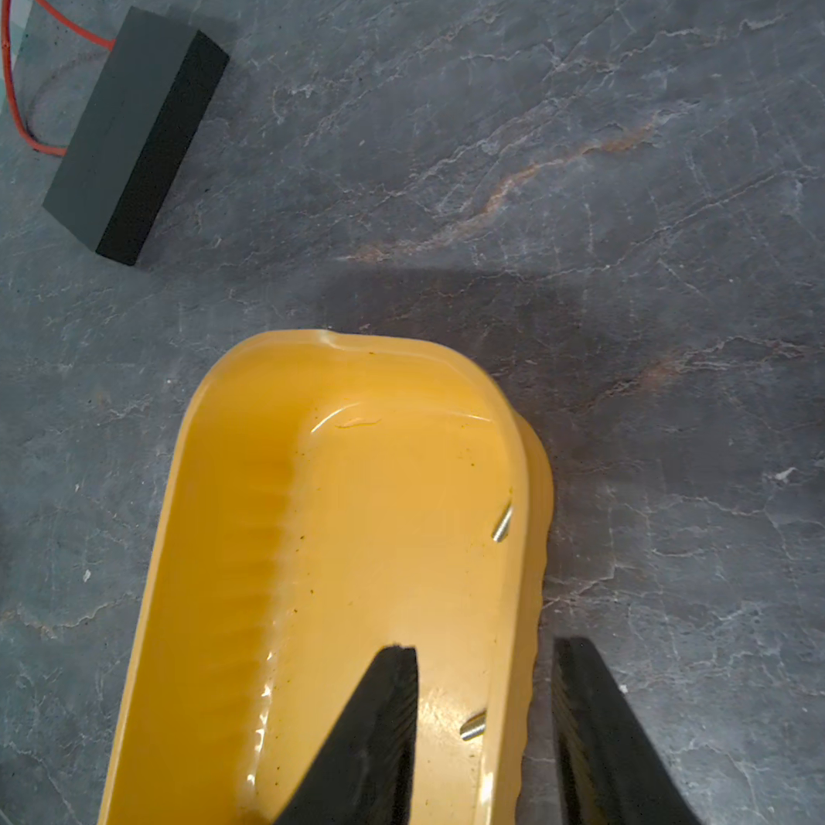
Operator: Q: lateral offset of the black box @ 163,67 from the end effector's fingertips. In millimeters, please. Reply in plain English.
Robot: Taken left-right from the claw, the black box @ 163,67 is located 229 millimeters to the left.
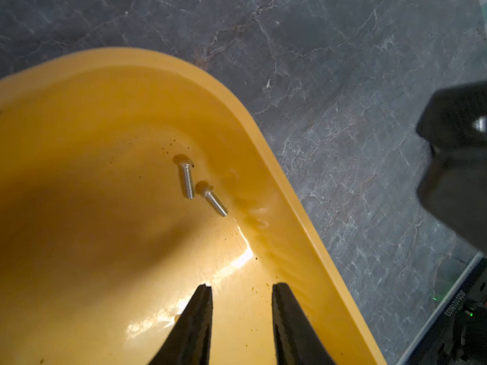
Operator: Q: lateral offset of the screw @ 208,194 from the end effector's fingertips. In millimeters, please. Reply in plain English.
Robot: Taken left-right from the claw, the screw @ 208,194 is located 20 millimeters to the left.
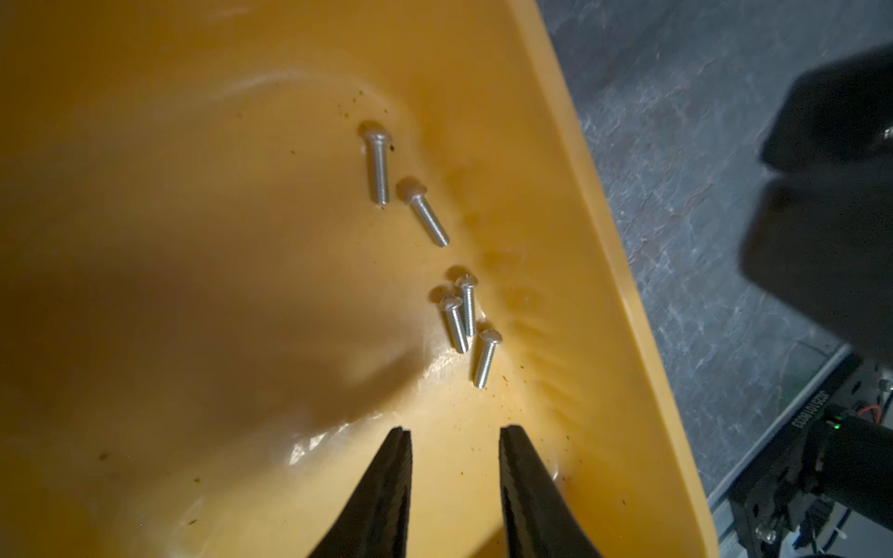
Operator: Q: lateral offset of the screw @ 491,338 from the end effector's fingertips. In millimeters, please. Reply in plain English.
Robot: Taken left-right from the claw, the screw @ 491,338 is located 19 millimeters to the right.
